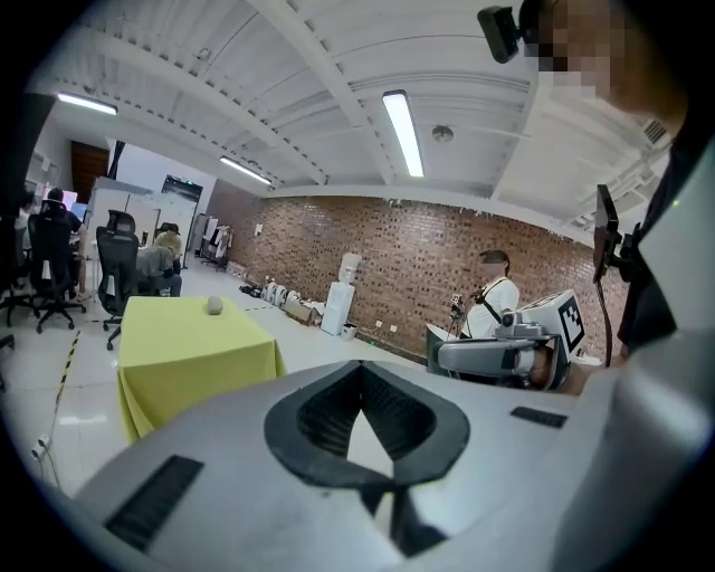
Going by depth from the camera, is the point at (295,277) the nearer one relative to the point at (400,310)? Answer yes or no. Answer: no
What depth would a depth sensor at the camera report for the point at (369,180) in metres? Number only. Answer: 2.91
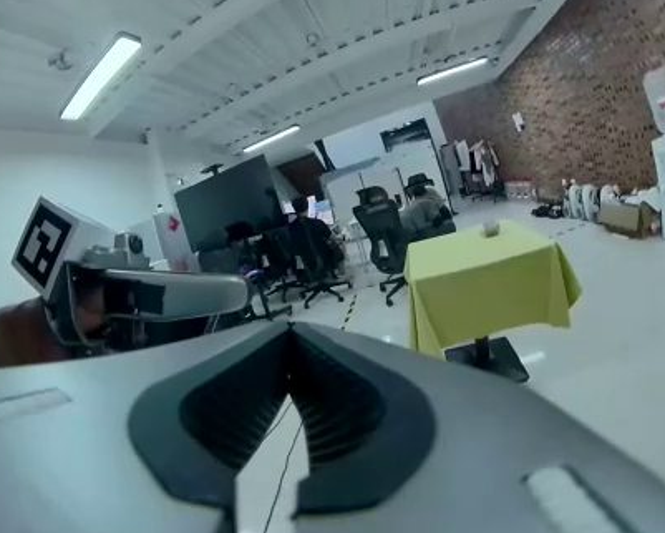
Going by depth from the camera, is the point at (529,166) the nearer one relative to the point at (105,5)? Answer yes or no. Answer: no
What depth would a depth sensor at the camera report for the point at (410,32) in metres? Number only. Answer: 2.10
